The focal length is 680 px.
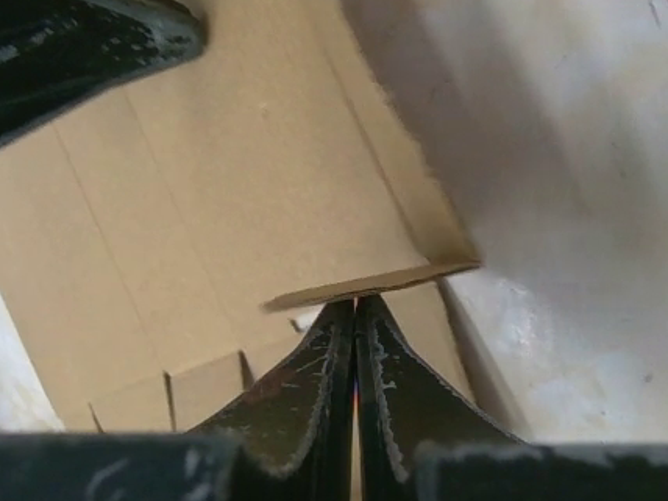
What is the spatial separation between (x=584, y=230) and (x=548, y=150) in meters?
0.018

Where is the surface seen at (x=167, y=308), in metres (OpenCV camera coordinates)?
(-0.060, 0.021, 0.253)

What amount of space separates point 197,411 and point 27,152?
0.136m

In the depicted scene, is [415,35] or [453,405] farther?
[415,35]

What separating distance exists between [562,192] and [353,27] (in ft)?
0.209

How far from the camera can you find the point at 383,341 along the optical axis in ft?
0.369

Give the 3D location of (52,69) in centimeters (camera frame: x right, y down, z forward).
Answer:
(-7.2, -4.7, 17.4)

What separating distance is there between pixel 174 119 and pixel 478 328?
4.66 inches

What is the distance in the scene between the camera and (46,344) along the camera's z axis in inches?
13.58

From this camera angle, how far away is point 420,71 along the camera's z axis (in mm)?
150

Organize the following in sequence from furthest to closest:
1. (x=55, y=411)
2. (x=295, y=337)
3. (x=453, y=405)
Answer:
1. (x=55, y=411)
2. (x=295, y=337)
3. (x=453, y=405)

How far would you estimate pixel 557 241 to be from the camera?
0.140m

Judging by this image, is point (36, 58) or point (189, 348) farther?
point (189, 348)

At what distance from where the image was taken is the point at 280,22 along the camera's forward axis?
0.172 meters

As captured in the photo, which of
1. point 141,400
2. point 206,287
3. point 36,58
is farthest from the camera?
point 141,400

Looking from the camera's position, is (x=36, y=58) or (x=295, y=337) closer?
(x=36, y=58)

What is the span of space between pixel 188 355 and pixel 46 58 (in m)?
0.121

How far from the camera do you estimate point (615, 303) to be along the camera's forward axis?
5.32 inches

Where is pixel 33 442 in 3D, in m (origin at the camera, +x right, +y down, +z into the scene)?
(-0.015, 0.010, 0.035)

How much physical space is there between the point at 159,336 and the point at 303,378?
179 millimetres

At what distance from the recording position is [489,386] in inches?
6.48

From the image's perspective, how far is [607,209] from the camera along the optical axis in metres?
0.130

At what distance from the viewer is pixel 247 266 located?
212 millimetres
